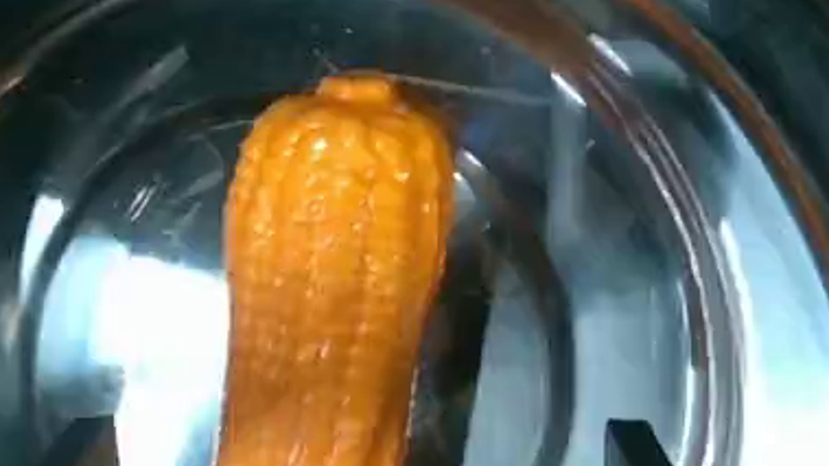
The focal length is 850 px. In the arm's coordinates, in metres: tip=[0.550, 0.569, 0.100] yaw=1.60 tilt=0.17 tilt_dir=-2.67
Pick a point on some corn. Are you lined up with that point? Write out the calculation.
Corn: at (322, 329)
Spot straight below the gripper: (380, 400)
Error right in the picture ~ -0.011 m
Error up in the picture ~ 0.015 m
Picture right, in the arm's axes = (cos(yaw), sin(yaw)) = (cos(1.60), sin(1.60)) = (-0.029, 1.000)
Picture up, in the arm's axes = (-sin(yaw), cos(yaw)) = (-1.000, -0.029)
Move = error right * picture right + error up * picture up = -0.011 * (-0.029, 1.000) + 0.015 * (-1.000, -0.029) = (-0.015, -0.011) m
Target = tip + move = (0.550, 0.569) + (-0.015, -0.011) = (0.535, 0.558) m
Distance to move = sqrt((-0.015)**2 + (-0.011)**2) = 0.019 m
Lined up (within 0.02 m)? 0.019 < 0.02, so yes
